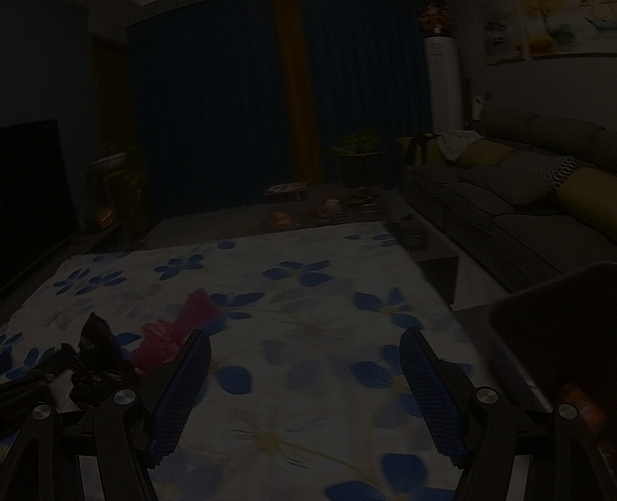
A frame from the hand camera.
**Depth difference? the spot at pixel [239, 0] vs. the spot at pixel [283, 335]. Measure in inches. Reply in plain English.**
The spot at pixel [239, 0] is 83.1 inches farther back.

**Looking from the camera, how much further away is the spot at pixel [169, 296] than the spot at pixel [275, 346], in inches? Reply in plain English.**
The gap is 4.7 inches.

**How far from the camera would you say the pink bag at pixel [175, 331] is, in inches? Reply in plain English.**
Roughly 11.2 inches.

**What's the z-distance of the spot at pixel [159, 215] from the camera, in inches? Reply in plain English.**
About 129.8 inches from the camera.

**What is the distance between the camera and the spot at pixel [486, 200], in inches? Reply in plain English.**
Estimated at 59.0 inches.

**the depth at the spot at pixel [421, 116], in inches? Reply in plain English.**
That's 120.3 inches.

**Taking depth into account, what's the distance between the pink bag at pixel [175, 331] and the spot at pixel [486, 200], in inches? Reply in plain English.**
I get 66.6 inches.

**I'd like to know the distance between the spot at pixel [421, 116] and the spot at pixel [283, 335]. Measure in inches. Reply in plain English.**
About 133.7 inches.

